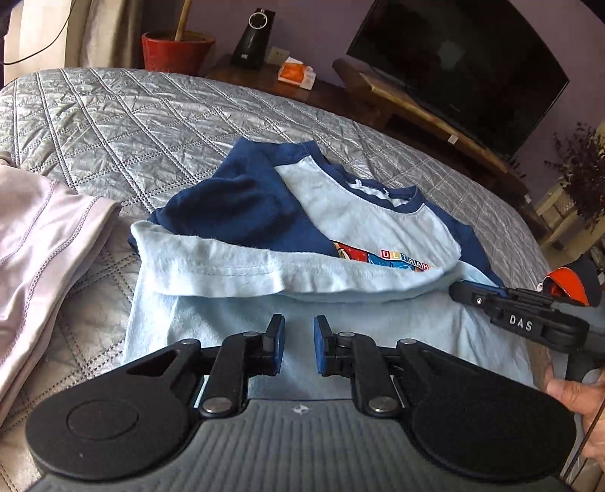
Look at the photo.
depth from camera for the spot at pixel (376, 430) roughly 0.051 m
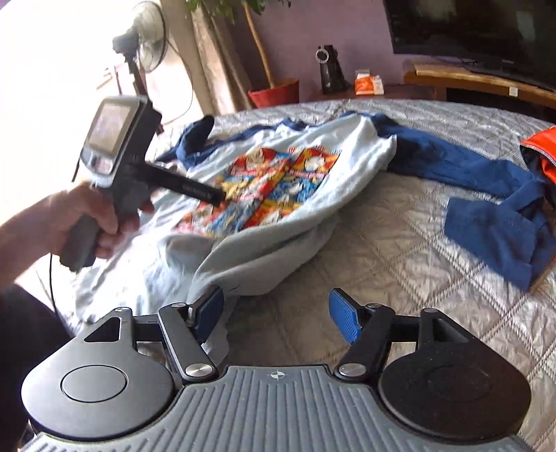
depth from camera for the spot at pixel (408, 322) roughly 0.079 m
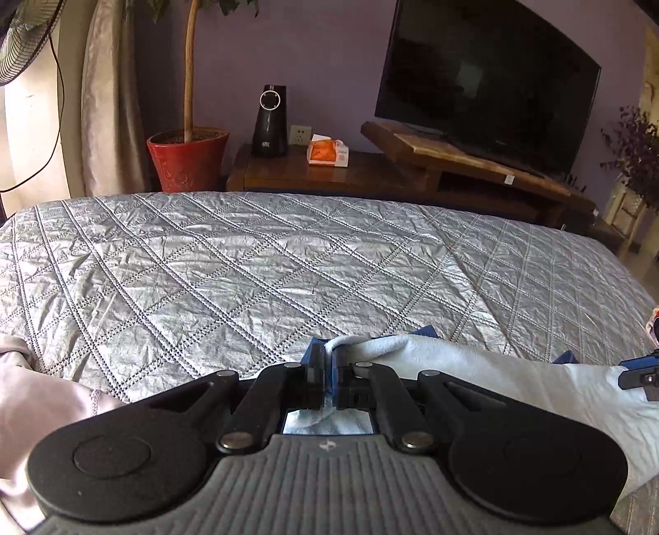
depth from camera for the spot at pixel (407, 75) roughly 0.647 m
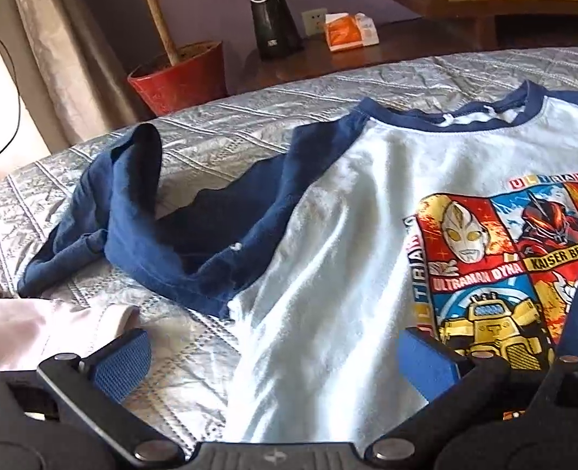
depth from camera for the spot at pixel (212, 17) roughly 1.007 m
